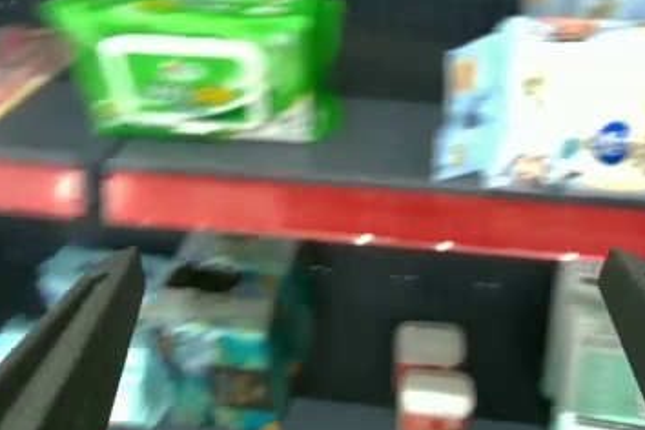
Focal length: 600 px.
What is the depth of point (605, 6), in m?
0.453
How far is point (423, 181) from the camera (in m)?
0.431
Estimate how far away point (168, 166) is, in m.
0.444
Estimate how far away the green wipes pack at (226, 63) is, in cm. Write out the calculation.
True size ~ 19.0 cm
Edges: (77, 59), (332, 66)
Size in the image = sqrt((332 - 77)**2 + (66 - 59)**2) = 255 px
Distance = focal length * true size / size in the image = 600 * 19.0 / 255 = 44.7 cm
